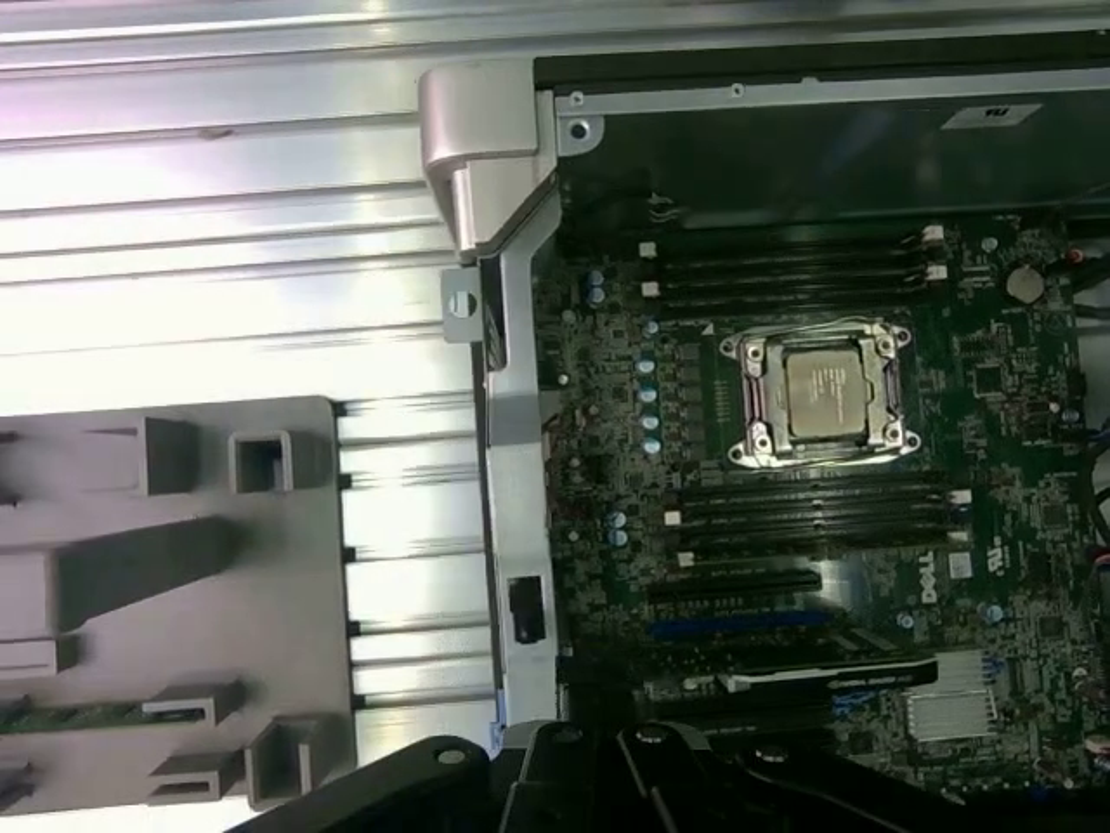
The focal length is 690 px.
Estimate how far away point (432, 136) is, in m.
0.214
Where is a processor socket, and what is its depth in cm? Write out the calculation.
Position in the image: (822, 389)
Edges: (744, 398), (898, 388)
Span in the image = sqrt((898 - 744)**2 + (398 - 388)**2) = 154 px
Actual span ~ 8.2 cm
Depth = focal length * actual span / span in the image = 690 * 8.2 / 154 = 36.7 cm
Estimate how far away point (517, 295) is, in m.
0.224
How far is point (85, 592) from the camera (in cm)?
24.3
